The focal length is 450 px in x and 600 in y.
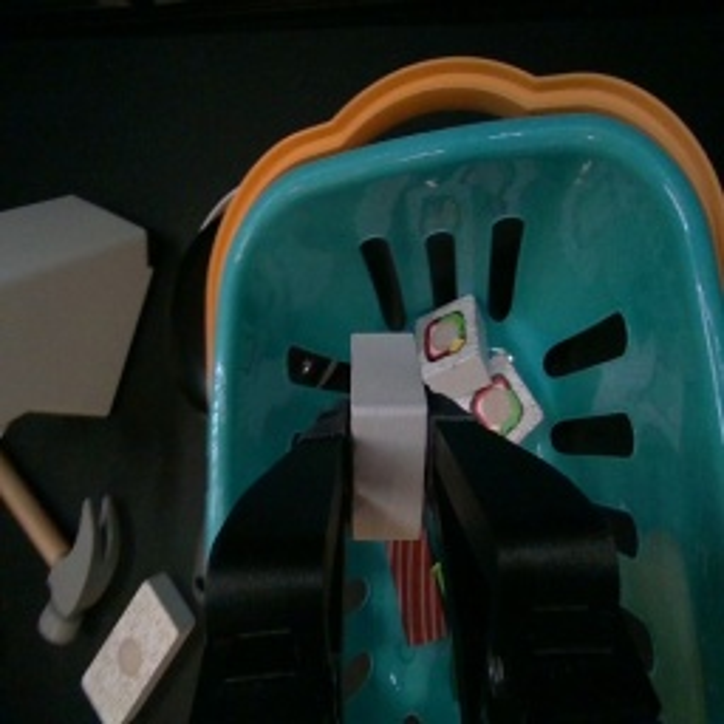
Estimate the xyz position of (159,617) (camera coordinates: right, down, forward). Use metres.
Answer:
(-0.131, 0.124, 0.282)

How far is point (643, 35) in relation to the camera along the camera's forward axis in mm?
256

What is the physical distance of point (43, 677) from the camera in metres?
0.321

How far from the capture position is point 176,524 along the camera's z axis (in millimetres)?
305

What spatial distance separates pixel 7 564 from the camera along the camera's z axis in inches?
13.26

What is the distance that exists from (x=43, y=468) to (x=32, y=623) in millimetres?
86

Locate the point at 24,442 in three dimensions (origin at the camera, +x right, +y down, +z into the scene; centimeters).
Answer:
(-26.5, 4.8, 34.2)

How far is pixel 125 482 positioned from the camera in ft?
1.044

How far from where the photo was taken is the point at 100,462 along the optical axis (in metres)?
0.325

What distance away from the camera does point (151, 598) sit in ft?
0.930

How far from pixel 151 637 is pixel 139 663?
15 mm

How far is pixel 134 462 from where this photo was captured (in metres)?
0.318

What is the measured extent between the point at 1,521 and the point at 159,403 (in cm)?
15.5

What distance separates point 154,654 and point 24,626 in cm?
12.9

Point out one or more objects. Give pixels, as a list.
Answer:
- basket [663, 476]
